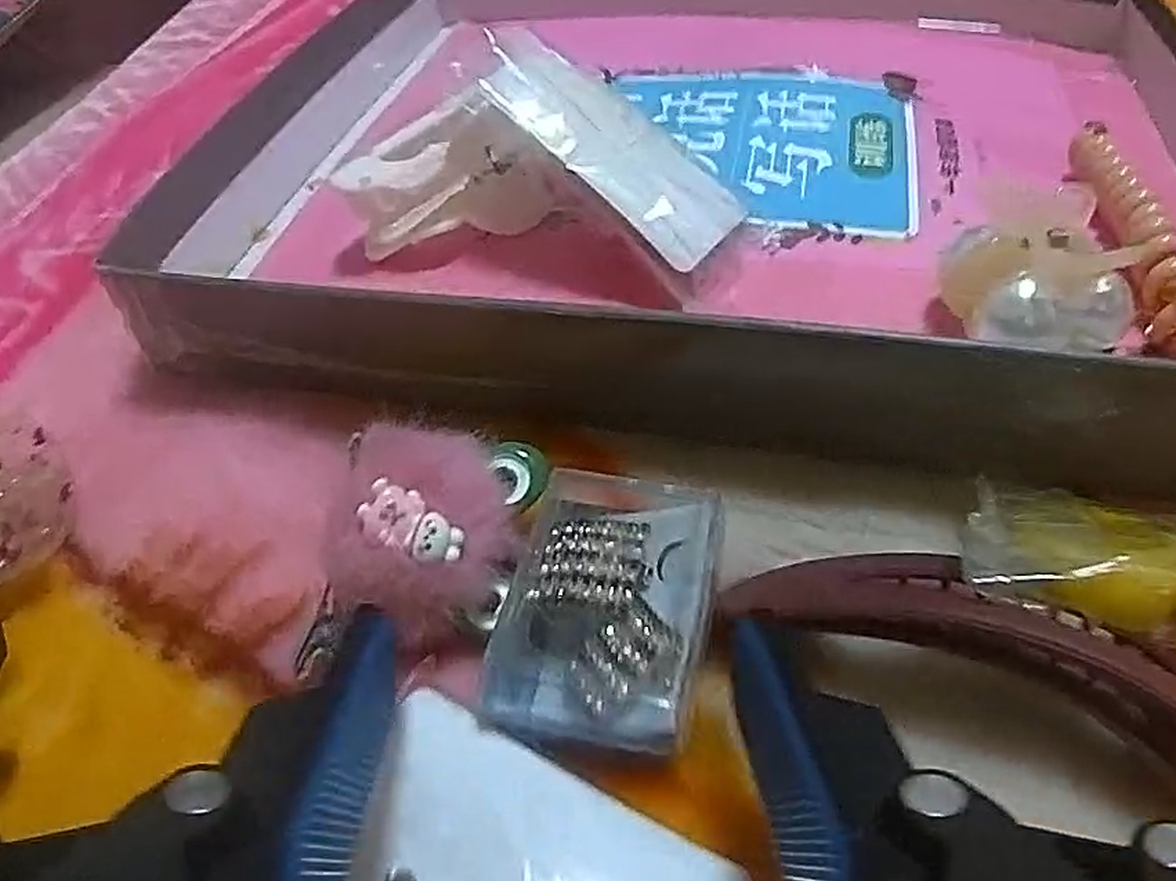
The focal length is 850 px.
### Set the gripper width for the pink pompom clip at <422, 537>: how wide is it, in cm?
About 3.1 centimetres

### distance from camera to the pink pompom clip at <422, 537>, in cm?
About 13.8 centimetres

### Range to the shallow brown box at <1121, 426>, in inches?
About 5.3 inches

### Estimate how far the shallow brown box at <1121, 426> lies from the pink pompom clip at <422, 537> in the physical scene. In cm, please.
About 12.9 centimetres

